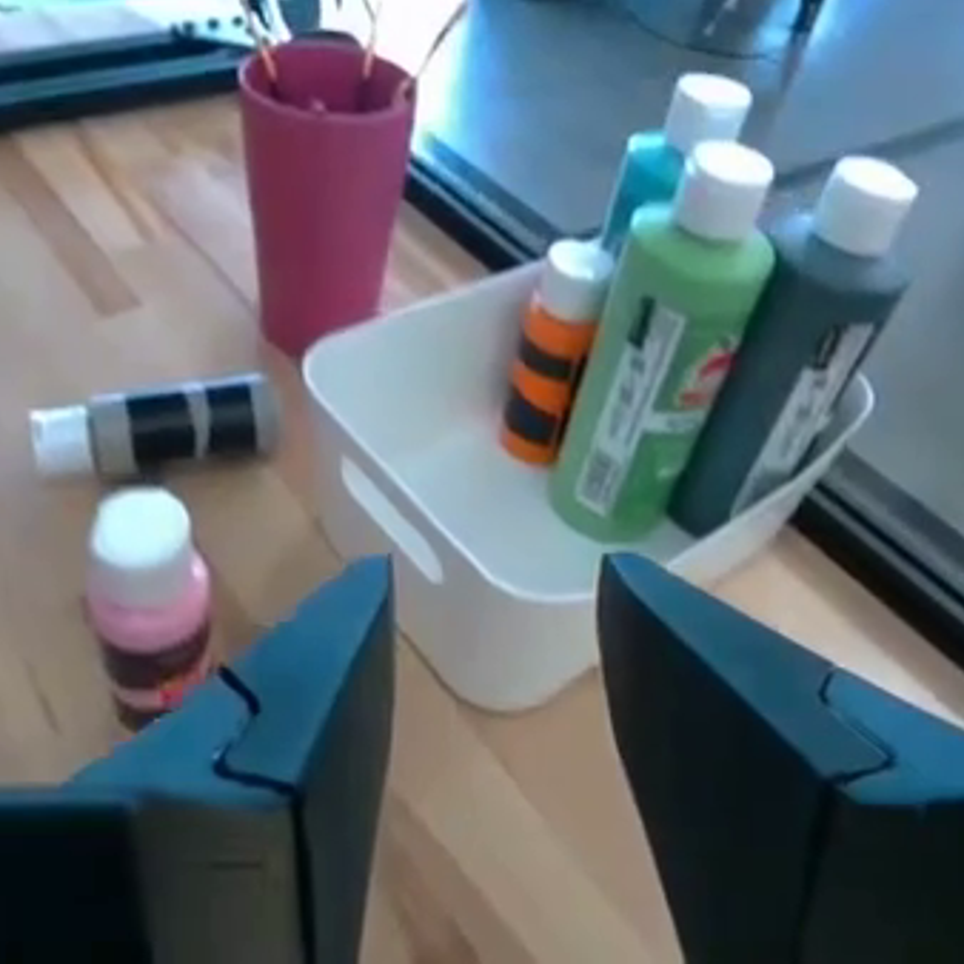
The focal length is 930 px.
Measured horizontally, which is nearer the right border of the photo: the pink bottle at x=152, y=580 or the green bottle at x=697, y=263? The green bottle.
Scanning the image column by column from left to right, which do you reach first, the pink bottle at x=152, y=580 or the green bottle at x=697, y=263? The pink bottle.
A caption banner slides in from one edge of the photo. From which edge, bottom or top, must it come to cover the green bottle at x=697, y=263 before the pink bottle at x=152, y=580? Top.
